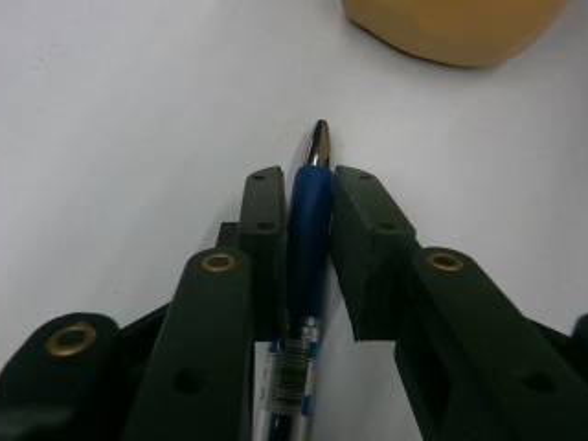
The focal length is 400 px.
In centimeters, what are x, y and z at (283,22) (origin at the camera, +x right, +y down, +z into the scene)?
(-0.3, -6.6, 13.2)

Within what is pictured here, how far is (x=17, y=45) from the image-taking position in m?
0.130

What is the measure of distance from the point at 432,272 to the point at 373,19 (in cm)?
8.4

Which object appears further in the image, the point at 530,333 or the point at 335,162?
the point at 335,162

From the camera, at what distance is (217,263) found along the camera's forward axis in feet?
0.224

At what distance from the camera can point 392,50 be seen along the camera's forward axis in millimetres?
129

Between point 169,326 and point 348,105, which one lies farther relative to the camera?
point 348,105

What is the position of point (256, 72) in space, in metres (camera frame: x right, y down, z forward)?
(-0.012, -0.047, 0.126)

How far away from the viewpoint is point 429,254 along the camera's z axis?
6.9 cm

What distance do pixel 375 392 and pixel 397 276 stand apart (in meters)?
0.041

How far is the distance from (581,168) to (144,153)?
0.128 metres

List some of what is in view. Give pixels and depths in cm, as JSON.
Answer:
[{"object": "blue ballpoint pen", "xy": [309, 221], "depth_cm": 9.4}]

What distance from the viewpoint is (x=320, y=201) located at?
0.096 m

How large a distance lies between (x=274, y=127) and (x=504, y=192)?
0.069 m

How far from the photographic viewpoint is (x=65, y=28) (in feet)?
0.432

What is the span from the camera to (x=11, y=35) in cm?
13.1

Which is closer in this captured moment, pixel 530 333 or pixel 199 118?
pixel 530 333

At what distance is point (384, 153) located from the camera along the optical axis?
0.118m
